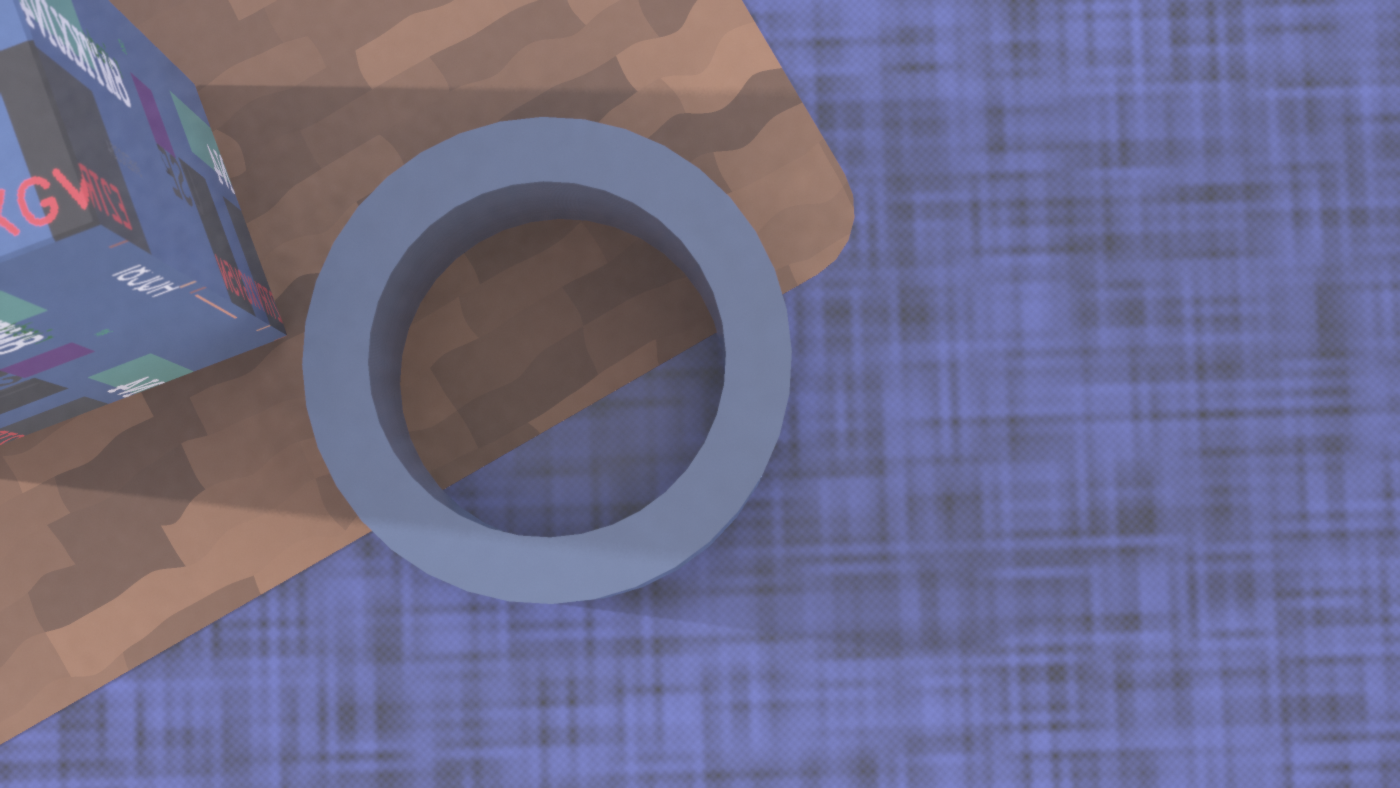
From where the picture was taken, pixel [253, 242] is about 516 mm away.
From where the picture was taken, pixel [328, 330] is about 465 mm away.
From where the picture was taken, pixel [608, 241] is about 515 mm away.
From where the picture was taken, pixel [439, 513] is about 462 mm away.
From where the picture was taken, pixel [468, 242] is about 508 mm away.
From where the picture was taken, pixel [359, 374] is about 464 mm away.
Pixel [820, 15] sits 520 mm from the camera.
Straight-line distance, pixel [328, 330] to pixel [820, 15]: 143 mm.
